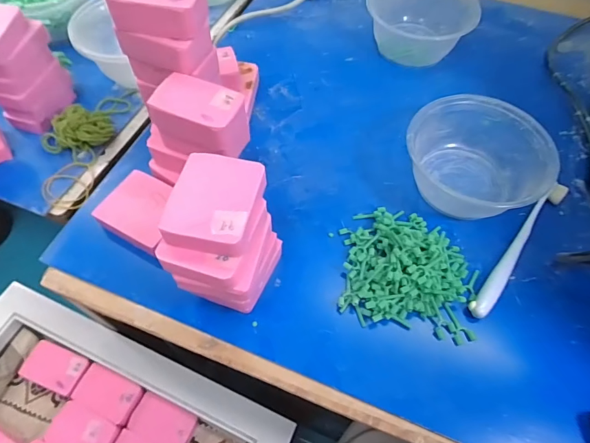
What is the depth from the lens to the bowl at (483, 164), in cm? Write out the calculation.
Edge pixels: (410, 156), (559, 156)
True span across the line of sight ≈ 14.9 cm
Span in pixels = 559 - 410 = 149 px
Focal length ≈ 400 px
Distance from the camera = focal length · true span / span in pixels = 400 · 14.9 / 149 = 40.0 cm
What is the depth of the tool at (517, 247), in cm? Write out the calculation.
Edge pixels: (561, 185), (473, 317)
True span across the line of sight ≈ 14.9 cm
Span in pixels = √((561 - 473)² + (317 - 185)²) = 159 px
Distance from the camera = focal length · true span / span in pixels = 400 · 14.9 / 159 = 37.5 cm
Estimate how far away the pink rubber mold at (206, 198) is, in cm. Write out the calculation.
Edge pixels: (223, 155), (203, 252)
True span across the line of sight ≈ 6.9 cm
Span in pixels = √((223 - 203)² + (252 - 155)²) = 99 px
Distance from the camera = focal length · true span / span in pixels = 400 · 6.9 / 99 = 27.9 cm
